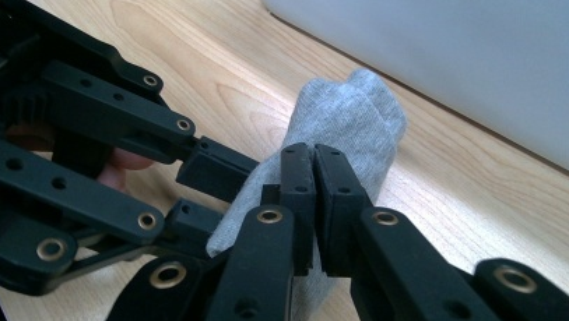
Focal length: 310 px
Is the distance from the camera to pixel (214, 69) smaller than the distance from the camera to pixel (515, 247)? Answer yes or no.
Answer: no
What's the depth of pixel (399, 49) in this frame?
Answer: 15.5 cm
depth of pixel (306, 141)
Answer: 9.6 cm
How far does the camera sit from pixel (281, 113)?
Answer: 16.8 cm
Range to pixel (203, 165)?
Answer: 11.8 cm
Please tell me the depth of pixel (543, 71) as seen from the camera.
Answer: 11.6 cm
